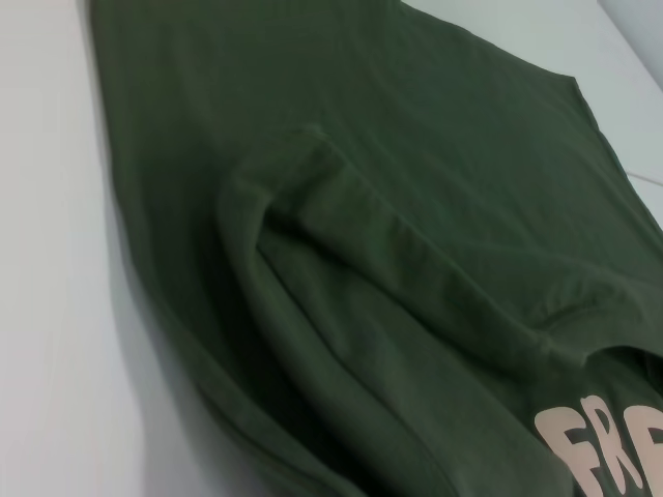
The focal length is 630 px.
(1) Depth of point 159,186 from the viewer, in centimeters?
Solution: About 25.3 cm.
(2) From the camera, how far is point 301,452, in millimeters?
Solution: About 207 mm.
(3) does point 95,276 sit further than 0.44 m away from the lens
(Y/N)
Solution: N.
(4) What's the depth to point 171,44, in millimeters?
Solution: About 309 mm.
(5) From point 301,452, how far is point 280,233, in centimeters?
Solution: About 9.9 cm.
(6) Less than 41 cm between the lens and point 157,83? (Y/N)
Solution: Y.
